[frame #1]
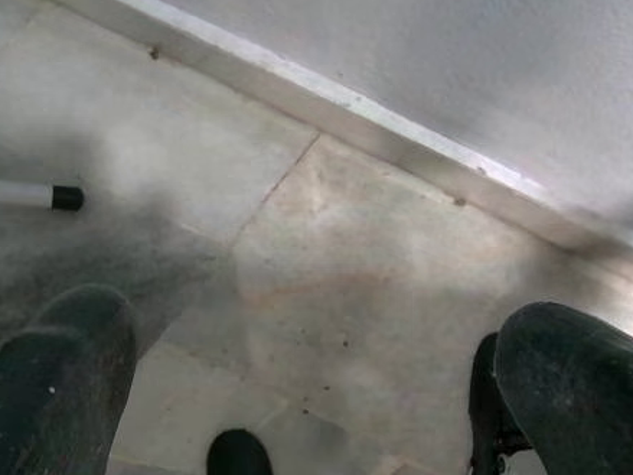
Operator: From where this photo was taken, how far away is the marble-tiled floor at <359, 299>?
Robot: 65.4 centimetres.
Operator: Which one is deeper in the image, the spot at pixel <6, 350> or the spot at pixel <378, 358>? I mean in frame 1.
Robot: The spot at pixel <378, 358>.
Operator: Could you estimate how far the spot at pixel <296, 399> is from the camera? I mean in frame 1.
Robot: 63.4 centimetres.
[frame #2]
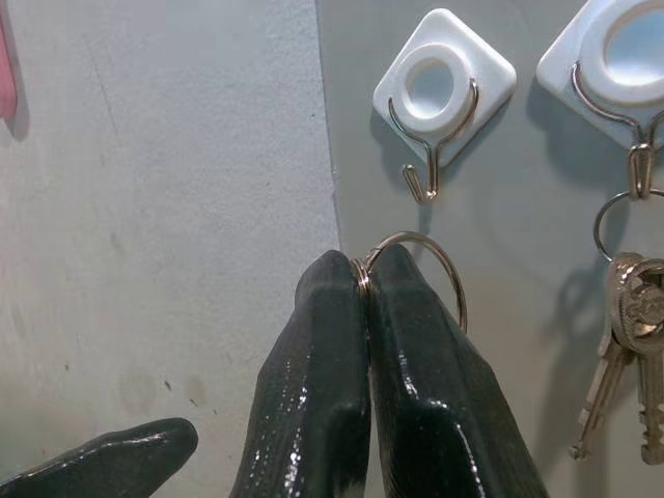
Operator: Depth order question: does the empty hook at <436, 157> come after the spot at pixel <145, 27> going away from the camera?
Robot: No.
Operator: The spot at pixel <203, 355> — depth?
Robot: 29.3 centimetres.
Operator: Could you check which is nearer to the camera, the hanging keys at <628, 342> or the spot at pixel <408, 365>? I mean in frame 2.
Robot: The spot at pixel <408, 365>.
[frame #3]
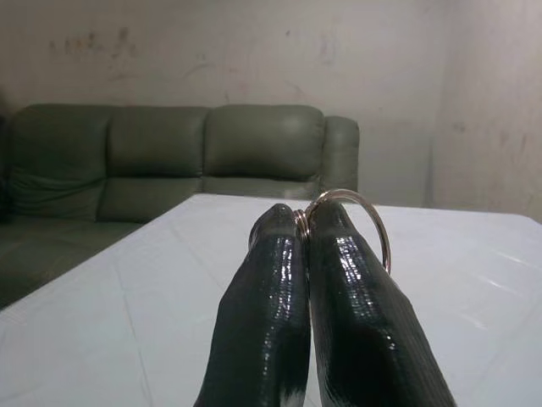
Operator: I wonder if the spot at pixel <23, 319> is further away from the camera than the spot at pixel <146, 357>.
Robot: Yes.
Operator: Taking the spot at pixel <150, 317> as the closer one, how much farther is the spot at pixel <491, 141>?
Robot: 72.7 centimetres.
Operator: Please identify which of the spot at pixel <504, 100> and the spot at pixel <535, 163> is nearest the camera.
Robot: The spot at pixel <535, 163>.
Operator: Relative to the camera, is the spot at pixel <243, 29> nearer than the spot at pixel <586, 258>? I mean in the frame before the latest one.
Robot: No.
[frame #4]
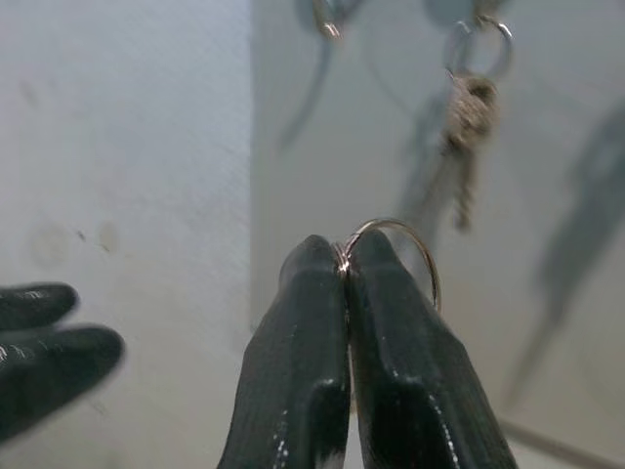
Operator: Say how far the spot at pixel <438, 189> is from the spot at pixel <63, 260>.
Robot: 35.7 centimetres.
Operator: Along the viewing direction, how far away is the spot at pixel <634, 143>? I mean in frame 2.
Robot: 10.9 centimetres.
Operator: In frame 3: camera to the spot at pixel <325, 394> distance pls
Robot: 6.7 centimetres.
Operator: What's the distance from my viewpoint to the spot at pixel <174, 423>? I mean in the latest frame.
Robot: 33.6 centimetres.
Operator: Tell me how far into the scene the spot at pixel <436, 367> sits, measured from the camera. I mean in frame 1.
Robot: 64.3 centimetres.
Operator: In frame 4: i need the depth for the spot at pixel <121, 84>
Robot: 26.4 centimetres.
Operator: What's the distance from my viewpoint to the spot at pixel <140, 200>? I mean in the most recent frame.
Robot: 28.6 centimetres.
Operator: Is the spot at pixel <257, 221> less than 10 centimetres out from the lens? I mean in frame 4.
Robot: No.
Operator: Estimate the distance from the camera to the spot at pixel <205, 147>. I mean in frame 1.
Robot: 67.7 centimetres.
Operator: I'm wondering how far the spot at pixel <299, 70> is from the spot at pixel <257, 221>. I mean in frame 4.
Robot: 8.5 centimetres.
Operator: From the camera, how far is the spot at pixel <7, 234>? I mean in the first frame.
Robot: 64.6 centimetres.
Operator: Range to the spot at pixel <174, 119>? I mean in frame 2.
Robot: 26.0 centimetres.
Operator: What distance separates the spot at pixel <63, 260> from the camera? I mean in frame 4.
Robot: 37.3 centimetres.
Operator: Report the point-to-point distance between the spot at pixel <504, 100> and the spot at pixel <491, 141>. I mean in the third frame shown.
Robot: 12.8 centimetres.
